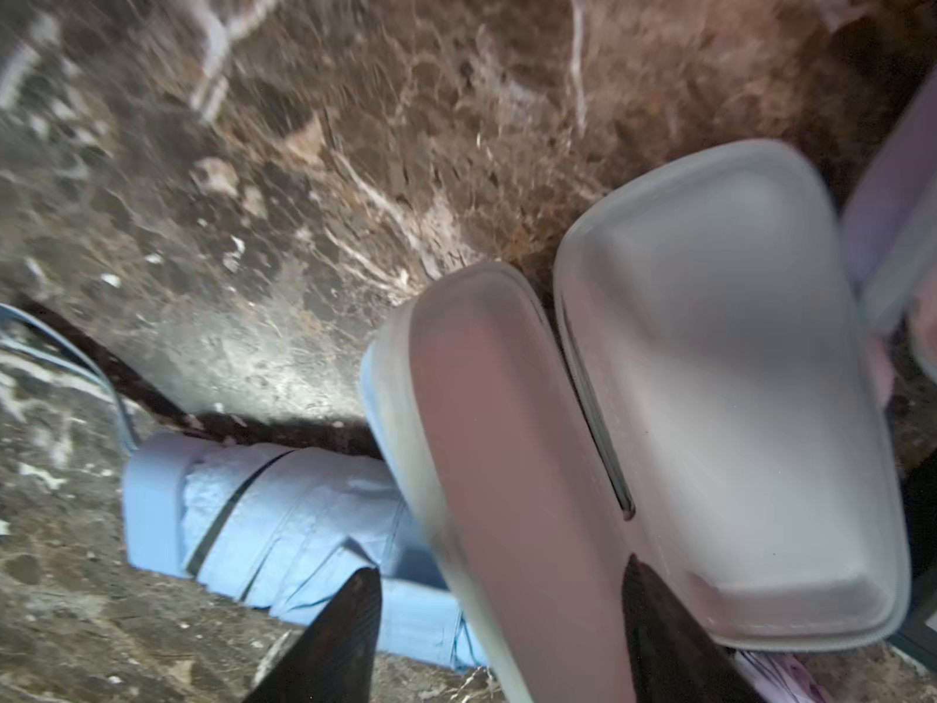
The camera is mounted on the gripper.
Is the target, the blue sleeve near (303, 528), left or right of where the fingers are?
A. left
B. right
A
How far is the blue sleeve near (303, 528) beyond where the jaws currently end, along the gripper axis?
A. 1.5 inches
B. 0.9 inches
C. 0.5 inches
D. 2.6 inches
A
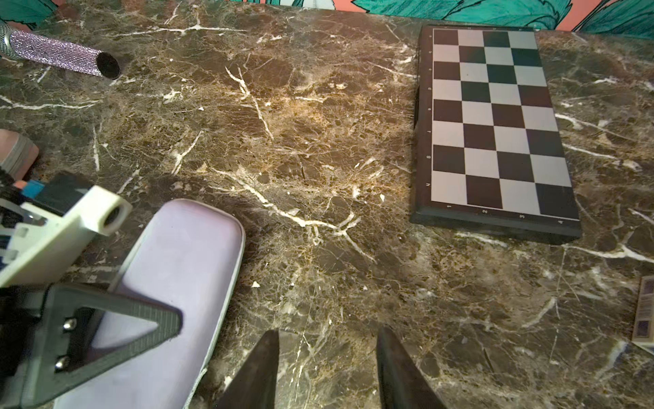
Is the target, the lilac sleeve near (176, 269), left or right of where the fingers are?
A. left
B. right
A
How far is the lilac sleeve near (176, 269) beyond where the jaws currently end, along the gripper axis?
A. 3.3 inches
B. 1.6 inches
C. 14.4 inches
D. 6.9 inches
A
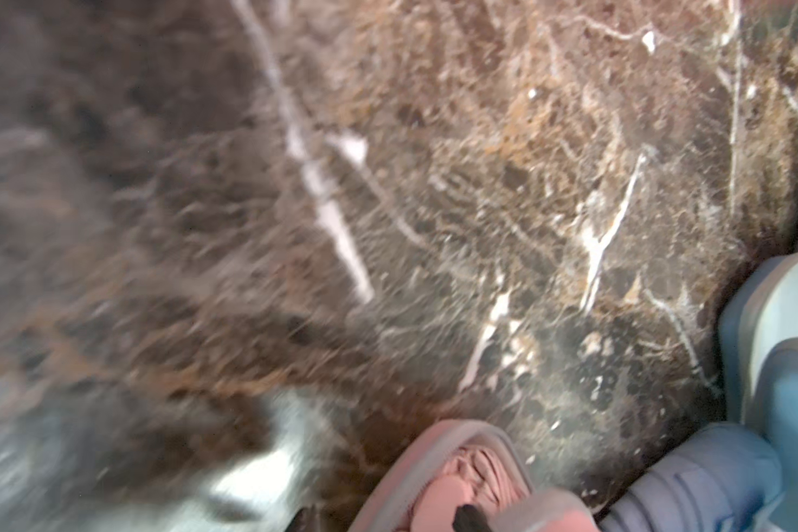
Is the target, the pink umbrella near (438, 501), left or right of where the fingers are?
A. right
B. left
A
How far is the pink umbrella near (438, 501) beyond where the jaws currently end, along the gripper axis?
0.6 inches
